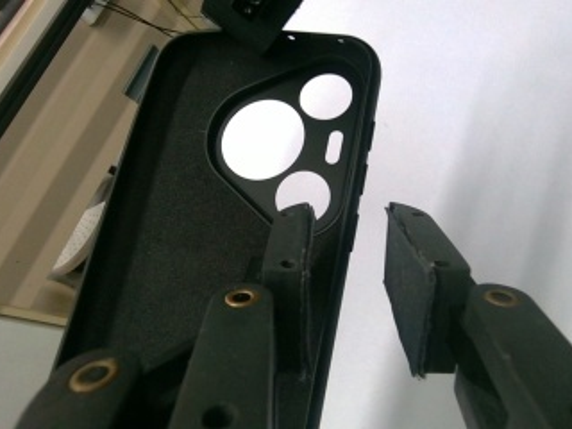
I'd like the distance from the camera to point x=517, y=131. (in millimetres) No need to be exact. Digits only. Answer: 234
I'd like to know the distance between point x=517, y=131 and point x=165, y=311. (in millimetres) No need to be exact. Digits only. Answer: 230
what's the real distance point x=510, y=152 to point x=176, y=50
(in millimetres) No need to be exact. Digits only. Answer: 201
